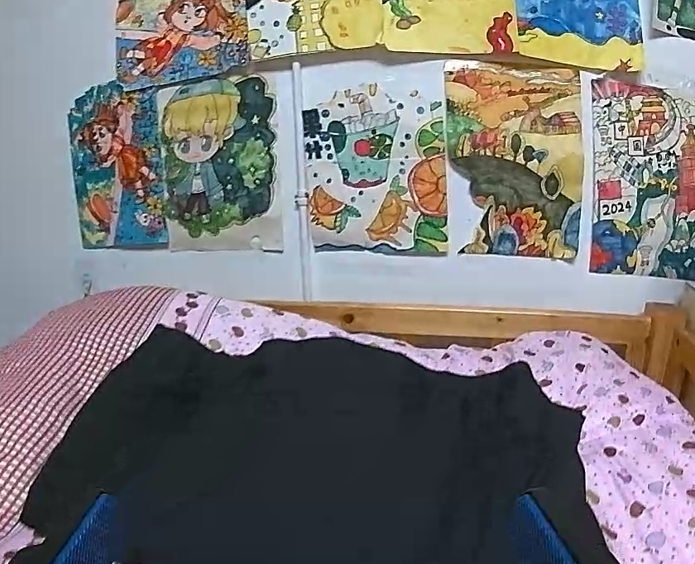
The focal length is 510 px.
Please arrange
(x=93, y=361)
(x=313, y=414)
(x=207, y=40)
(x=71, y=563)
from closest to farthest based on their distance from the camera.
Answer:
(x=71, y=563) < (x=313, y=414) < (x=93, y=361) < (x=207, y=40)

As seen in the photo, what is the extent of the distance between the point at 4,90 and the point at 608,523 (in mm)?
1473

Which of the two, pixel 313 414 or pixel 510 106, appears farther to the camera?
pixel 510 106

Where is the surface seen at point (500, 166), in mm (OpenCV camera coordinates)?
(282, -218, 905)

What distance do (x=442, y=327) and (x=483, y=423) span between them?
0.46m

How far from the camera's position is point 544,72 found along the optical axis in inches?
33.12

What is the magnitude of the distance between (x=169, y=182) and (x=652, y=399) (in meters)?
0.96

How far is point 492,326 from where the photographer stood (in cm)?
91.3

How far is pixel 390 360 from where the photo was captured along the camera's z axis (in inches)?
21.63

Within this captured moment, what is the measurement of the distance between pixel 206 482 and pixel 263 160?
2.354 ft

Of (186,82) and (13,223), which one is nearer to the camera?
(186,82)

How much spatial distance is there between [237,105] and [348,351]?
0.63 meters

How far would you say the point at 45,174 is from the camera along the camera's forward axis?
1.07 m

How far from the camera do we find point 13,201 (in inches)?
43.72

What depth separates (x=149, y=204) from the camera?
40.98 inches

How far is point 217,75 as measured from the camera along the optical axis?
0.94m

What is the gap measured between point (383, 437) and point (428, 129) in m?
0.64

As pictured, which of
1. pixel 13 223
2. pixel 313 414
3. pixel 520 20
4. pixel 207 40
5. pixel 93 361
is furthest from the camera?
pixel 13 223

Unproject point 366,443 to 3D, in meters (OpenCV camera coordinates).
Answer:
(0.018, 0.140, 0.430)

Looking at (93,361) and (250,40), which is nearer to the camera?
(93,361)

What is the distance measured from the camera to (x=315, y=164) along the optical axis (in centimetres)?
96.4

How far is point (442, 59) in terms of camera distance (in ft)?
2.85

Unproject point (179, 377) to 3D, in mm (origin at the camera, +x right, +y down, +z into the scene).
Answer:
(-181, 101, 526)
